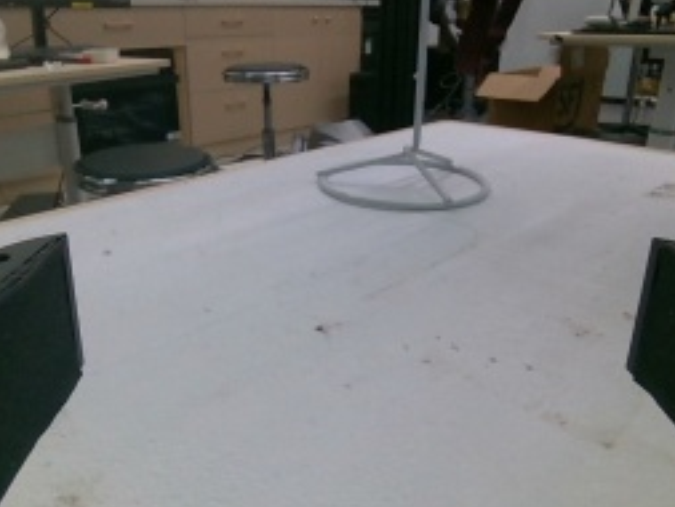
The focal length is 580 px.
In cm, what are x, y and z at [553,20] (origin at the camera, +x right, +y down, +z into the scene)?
(138.9, -150.9, 376.4)

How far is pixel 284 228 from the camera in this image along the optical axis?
38.6 cm

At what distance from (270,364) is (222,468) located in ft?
0.196

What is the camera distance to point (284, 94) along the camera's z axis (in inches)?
125.02

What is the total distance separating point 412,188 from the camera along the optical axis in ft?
1.560

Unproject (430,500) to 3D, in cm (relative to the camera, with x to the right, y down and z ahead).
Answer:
(2.7, 7.3, 17.8)

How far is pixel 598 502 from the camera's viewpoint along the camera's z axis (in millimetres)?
179

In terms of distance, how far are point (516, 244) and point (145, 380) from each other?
23.8cm

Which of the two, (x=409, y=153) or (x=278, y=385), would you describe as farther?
(x=409, y=153)

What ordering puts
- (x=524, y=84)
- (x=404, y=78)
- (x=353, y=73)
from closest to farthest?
(x=524, y=84) → (x=404, y=78) → (x=353, y=73)

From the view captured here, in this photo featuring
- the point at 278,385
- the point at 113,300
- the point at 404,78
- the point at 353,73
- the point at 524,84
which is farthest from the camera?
the point at 353,73

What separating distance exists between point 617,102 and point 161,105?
285.5cm

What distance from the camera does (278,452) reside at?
0.194m

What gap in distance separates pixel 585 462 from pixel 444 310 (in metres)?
0.103

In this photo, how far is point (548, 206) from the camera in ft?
1.430

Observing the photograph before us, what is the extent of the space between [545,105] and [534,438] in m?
2.286

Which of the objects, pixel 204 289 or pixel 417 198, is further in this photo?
pixel 417 198

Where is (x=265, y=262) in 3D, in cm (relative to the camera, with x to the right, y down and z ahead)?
(-4.2, 0.5, 33.4)

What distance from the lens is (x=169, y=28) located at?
260.8cm

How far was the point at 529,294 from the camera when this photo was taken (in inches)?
11.91

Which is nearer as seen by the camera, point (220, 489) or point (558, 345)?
point (220, 489)

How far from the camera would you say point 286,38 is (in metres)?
3.083

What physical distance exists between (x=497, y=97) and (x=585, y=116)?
0.468m
